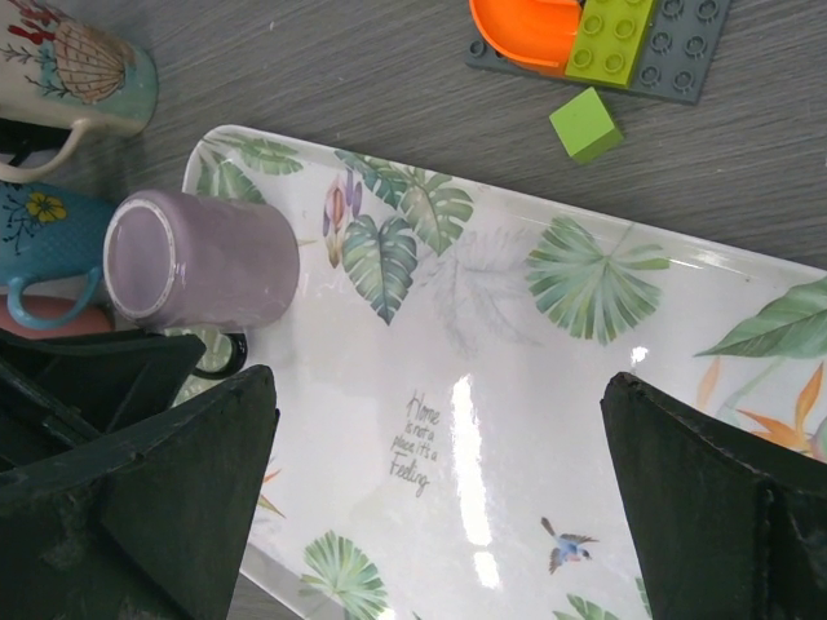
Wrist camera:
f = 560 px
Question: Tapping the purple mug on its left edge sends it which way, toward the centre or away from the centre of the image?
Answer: toward the centre

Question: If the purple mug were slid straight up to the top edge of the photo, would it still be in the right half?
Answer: no

